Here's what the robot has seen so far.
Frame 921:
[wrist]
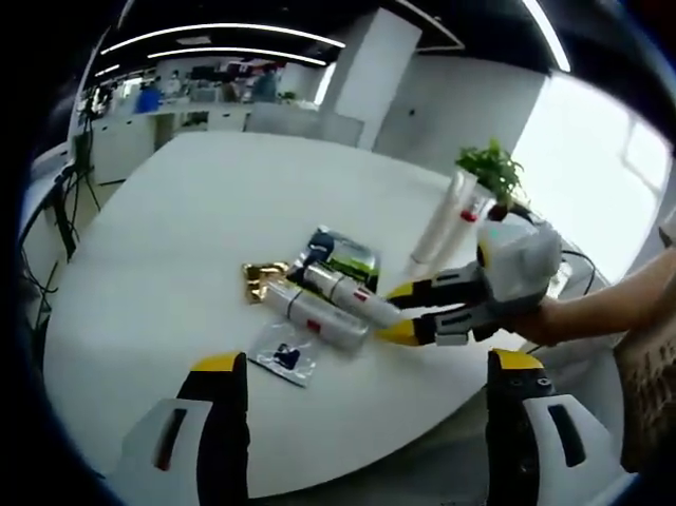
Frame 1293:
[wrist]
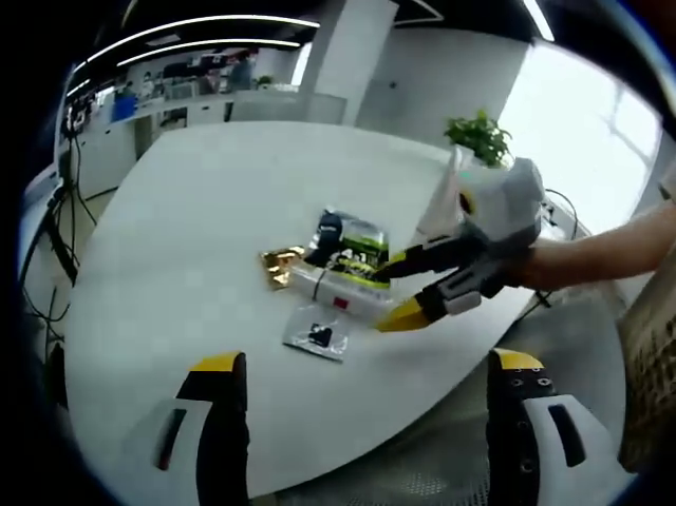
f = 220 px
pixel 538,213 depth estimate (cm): 14.4
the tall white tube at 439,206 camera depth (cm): 32.4
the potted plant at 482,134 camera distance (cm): 81.3
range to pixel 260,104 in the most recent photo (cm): 94.5
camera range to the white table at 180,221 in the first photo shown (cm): 27.0
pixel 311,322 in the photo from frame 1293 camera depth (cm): 22.6
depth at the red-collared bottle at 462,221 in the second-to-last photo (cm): 32.1
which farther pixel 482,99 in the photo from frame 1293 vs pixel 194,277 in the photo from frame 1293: pixel 482,99 in the photo from frame 1293
